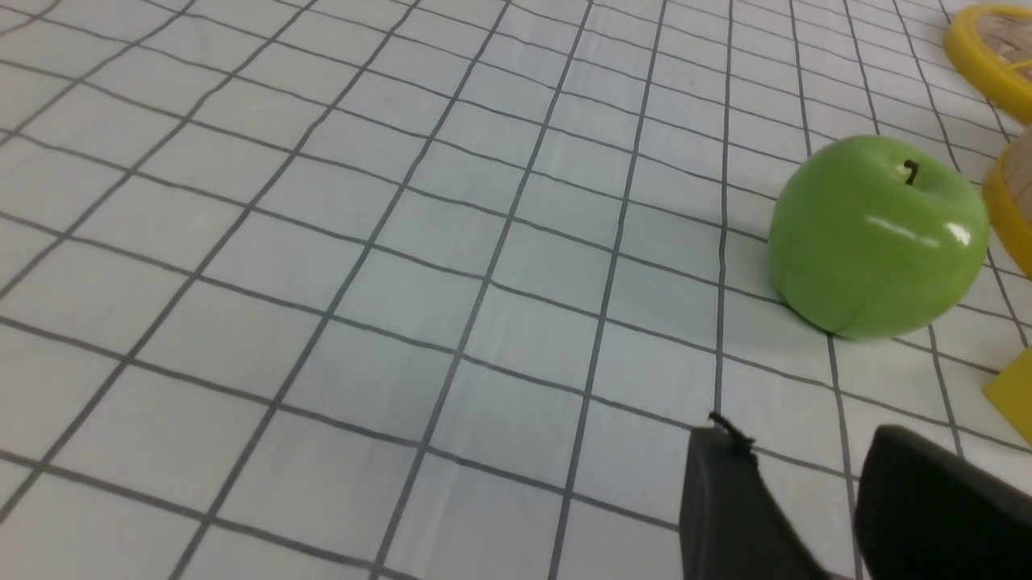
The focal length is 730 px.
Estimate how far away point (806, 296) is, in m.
0.294
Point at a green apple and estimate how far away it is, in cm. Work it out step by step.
Position in the image: (880, 226)
Opposite edges: (826, 330), (923, 153)
Span in pixels = √((923 - 826)² + (330 - 153)²) = 202 px
Real span ≈ 7.7 cm
Distance = focal length × real span / span in pixels = 730 × 7.7 / 202 = 27.8 cm
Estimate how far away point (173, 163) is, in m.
0.295
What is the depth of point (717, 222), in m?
0.346
